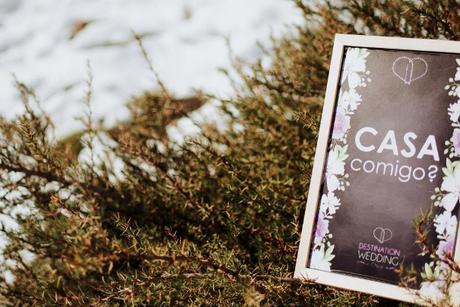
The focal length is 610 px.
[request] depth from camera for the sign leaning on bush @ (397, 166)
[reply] 100.7 centimeters.
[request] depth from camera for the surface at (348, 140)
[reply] 104.6 centimeters.
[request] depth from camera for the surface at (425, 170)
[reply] 98.9 centimeters.
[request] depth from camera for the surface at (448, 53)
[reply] 100.3 centimeters.
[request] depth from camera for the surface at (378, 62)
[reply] 104.8 centimeters.
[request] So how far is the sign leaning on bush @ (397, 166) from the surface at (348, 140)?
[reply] 8.9 centimeters.
